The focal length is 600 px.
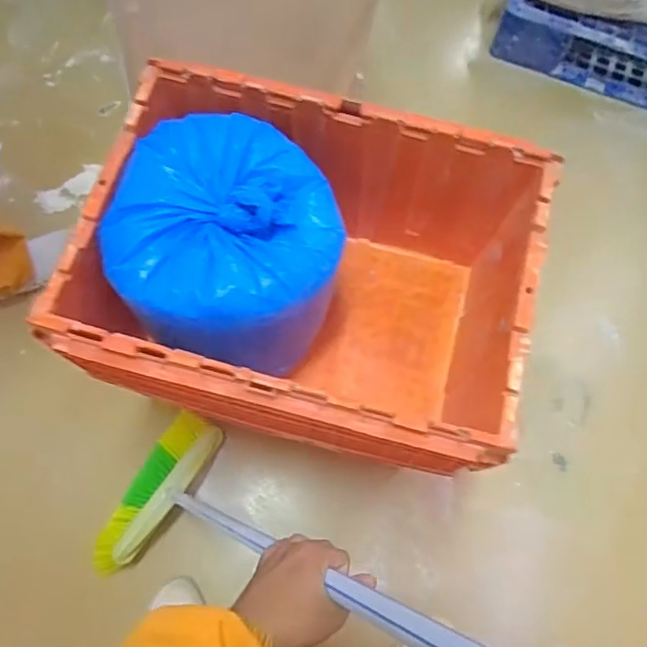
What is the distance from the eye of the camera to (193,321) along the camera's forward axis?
2.421 ft

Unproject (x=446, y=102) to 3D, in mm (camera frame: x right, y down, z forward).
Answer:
(424, -764, 2068)

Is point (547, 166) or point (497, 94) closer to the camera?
point (547, 166)

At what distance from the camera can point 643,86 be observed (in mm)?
1668

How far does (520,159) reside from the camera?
2.720 feet

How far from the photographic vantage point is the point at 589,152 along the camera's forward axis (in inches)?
72.29

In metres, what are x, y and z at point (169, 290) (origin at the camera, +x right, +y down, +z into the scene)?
(-0.187, -0.040, 0.728)

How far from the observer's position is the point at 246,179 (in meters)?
0.807

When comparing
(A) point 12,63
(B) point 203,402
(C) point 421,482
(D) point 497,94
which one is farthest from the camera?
(D) point 497,94

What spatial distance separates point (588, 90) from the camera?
5.708 feet

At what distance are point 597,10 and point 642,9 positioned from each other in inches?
4.37

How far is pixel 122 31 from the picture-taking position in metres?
0.886

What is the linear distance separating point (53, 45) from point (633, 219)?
1.819 meters

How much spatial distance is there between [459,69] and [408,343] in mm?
1245

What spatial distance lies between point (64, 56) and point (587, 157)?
159.1cm

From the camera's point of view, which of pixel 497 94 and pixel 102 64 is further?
pixel 497 94

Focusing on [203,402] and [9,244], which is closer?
[203,402]

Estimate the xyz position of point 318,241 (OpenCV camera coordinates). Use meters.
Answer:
(-0.006, -0.111, 0.813)

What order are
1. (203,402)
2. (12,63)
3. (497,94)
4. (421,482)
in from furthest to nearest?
1. (497,94)
2. (12,63)
3. (421,482)
4. (203,402)

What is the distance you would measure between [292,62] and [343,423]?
2.345 feet

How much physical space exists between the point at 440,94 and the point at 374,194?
1.251 meters

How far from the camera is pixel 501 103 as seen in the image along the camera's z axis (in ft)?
6.244

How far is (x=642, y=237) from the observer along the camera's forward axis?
1875mm
